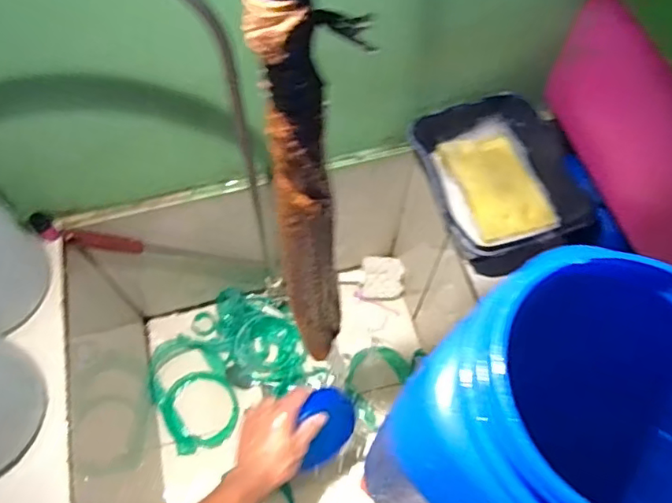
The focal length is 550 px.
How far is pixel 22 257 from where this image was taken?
61.3 cm

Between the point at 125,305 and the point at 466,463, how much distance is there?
34.06 inches

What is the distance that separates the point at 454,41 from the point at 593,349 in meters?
0.39

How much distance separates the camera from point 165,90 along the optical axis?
66.7cm

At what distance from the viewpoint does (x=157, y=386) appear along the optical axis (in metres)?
0.98

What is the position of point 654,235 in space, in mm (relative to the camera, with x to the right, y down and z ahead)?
(329, -17, 587)

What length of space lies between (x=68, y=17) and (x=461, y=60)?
424 mm

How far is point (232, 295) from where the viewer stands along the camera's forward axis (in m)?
1.01

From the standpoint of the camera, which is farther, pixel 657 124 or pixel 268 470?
pixel 268 470

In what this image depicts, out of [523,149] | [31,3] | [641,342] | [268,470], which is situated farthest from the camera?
[523,149]

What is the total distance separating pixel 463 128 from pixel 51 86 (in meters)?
0.50

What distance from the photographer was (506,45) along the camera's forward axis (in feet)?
2.06

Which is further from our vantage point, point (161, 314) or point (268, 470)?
point (161, 314)

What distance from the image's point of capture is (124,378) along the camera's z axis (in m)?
1.01

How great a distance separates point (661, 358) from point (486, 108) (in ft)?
1.51

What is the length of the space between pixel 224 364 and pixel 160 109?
494mm

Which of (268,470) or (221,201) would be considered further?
(221,201)

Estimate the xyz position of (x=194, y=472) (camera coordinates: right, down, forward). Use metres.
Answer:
(-0.241, 0.377, 0.949)

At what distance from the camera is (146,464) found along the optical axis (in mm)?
940

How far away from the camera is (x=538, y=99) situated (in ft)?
2.30

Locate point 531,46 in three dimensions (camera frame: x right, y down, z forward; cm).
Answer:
(22.5, -23.8, 64.1)

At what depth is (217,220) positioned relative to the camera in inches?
44.73

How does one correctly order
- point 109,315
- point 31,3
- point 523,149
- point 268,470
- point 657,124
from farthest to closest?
point 109,315 > point 523,149 > point 268,470 > point 657,124 > point 31,3
